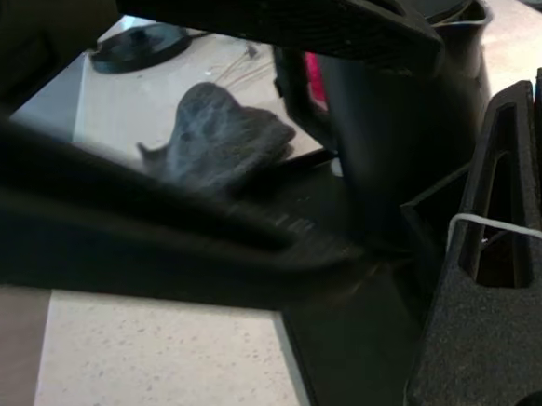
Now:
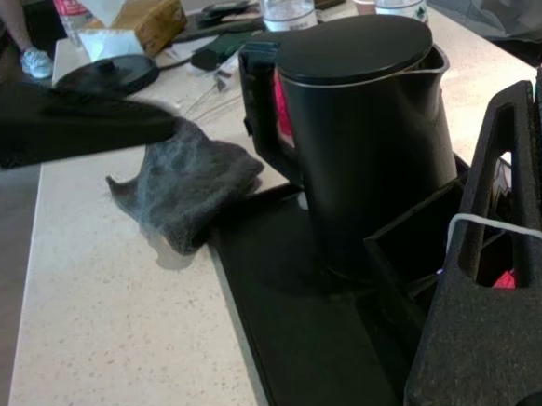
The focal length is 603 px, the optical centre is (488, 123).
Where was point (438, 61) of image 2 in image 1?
[480, 13]
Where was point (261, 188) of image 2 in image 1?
[293, 155]
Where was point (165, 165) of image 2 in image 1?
[195, 131]
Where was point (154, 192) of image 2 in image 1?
[184, 158]
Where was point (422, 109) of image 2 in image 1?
[463, 65]
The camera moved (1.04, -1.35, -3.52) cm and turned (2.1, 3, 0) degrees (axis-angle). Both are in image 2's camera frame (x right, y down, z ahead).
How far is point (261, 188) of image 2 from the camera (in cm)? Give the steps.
In image 1: (293, 155)
Lens distortion: small
Without the rotation = (293, 155) rotated by (-2.1, -3, 0) degrees = (257, 178)
Shift in y = 178 − 188 = -10 px
Pixels from centre = 178 − 123 = 55 px
Depth = (focal length × move down − pixels from centre × move ahead) ÷ shift = (603 × (-1.35) − 55 × (-3.52)) ÷ (-10) = (-814.05 − (-193.6)) ÷ (-10) = -620.45 ÷ (-10) = 62.0 cm
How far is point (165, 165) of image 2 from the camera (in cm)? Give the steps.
In image 1: (195, 131)
Lens distortion: small
Without the rotation = (195, 131) rotated by (-2.1, -3, 0) degrees = (155, 154)
Shift in y = 154 − 165 = -11 px
Pixels from centre = 154 − 123 = 31 px
Depth = (focal length × move down − pixels from centre × move ahead) ÷ shift = (603 × (-1.35) − 31 × (-3.52)) ÷ (-11) = (-814.05 − (-109.12)) ÷ (-11) = -704.93 ÷ (-11) = 64.1 cm
